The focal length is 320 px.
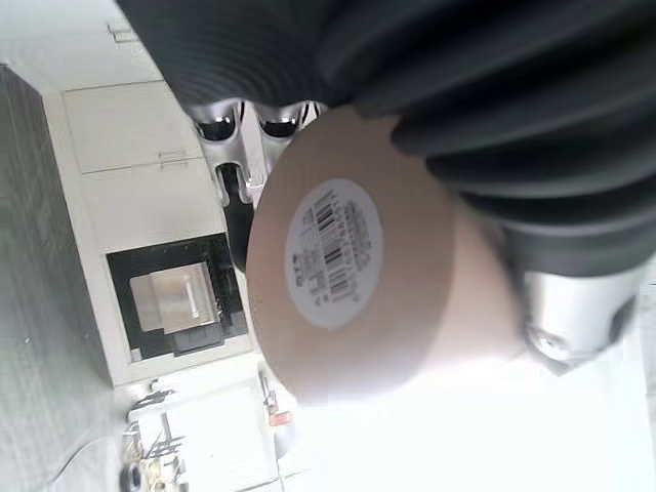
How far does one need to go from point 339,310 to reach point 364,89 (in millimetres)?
50

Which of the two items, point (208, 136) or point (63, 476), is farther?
point (63, 476)

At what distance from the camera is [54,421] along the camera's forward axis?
1.137m

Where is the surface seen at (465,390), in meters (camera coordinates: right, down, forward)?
(0.030, 0.029, 0.074)

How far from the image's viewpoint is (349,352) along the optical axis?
8.0 centimetres

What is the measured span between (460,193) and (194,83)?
6.8 cm

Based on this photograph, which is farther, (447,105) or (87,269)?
(87,269)

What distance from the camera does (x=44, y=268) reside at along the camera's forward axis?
4.136ft

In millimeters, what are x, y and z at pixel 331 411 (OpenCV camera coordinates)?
(-1, 39, 85)

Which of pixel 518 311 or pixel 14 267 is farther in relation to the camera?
pixel 14 267

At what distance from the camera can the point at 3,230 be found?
42.74 inches

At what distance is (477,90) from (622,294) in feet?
0.162

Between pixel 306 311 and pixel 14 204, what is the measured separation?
1.600m

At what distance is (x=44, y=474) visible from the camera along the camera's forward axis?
1.035m

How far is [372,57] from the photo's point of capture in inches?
2.18

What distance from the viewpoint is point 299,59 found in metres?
0.064

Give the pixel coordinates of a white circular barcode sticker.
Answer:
(337, 253)

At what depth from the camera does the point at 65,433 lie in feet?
3.863
